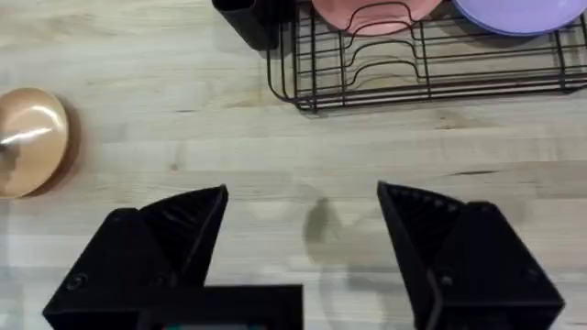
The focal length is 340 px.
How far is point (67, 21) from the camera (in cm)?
57.2
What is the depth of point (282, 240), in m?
0.442
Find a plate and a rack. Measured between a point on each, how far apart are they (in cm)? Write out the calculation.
Plate: at (27, 137), depth ≈ 53.6 cm
Rack: at (422, 68), depth ≈ 45.4 cm
Gap across the image ≈ 60.8 cm
Depth gap = 53.6 - 45.4 = 8.2 cm
Straight-line distance = √(gap across the image² + depth gap²) = √(60.8² + 8.2²) = 61.4 cm
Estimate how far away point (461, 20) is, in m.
0.457
